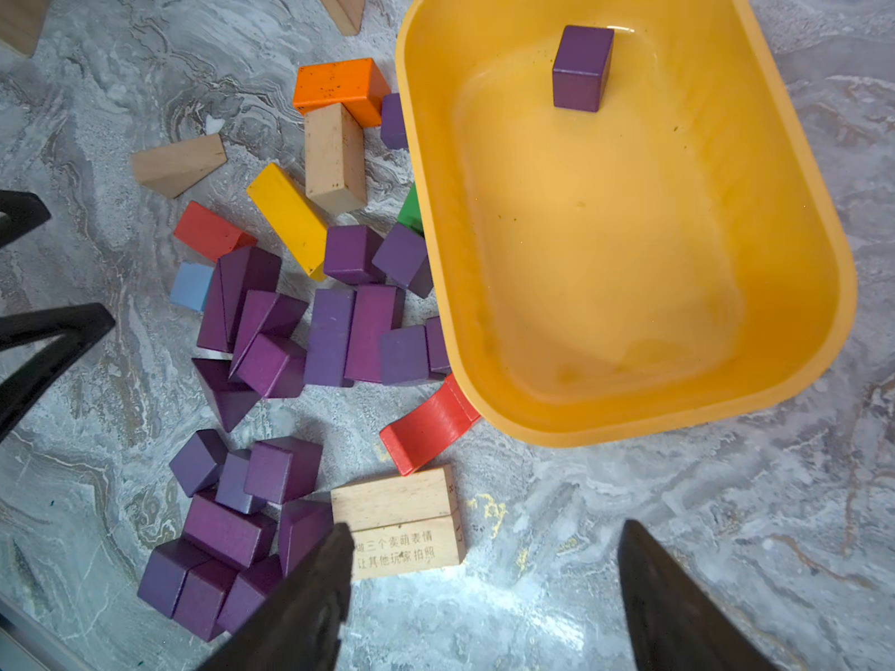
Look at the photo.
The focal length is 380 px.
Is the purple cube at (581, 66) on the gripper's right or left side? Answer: Right.
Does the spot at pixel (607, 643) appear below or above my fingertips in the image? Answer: Below.
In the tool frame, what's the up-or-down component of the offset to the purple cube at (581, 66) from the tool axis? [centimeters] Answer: 11.7 cm up.
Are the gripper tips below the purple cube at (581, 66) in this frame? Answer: Yes.
